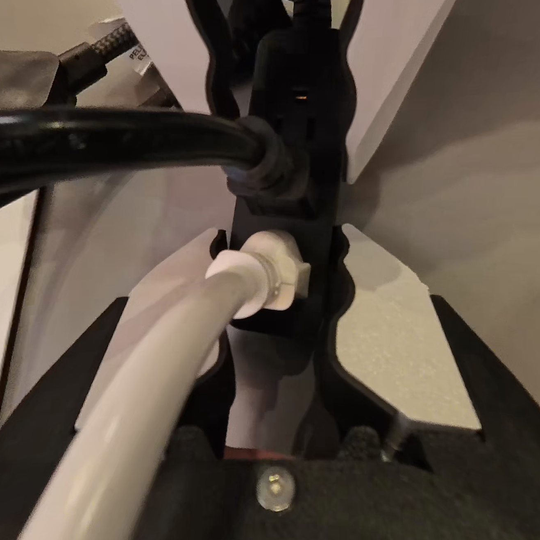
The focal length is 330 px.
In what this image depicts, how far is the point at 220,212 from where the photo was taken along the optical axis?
0.154 m

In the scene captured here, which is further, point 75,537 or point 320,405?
point 320,405

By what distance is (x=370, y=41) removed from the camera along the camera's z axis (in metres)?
0.076

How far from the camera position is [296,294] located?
105 millimetres

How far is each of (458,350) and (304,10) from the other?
136 mm

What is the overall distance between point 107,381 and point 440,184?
139 mm

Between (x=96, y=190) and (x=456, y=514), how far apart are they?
0.590 ft

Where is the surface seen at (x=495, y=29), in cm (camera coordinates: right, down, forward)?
(9.8, -10.5, 13.7)

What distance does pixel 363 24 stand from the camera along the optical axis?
0.074 metres

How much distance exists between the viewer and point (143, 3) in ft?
0.255

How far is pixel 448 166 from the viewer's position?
0.448 feet

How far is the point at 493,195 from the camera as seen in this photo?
13.3 cm

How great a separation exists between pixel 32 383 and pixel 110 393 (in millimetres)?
150

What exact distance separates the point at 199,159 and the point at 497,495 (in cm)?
7.1

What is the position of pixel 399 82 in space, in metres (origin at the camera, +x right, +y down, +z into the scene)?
(0.034, -0.050, 0.084)

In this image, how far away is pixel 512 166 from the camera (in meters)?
0.132

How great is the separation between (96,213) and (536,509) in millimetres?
182

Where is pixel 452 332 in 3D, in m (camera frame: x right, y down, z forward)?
(0.044, 0.015, 0.079)

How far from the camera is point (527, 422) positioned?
0.061 meters
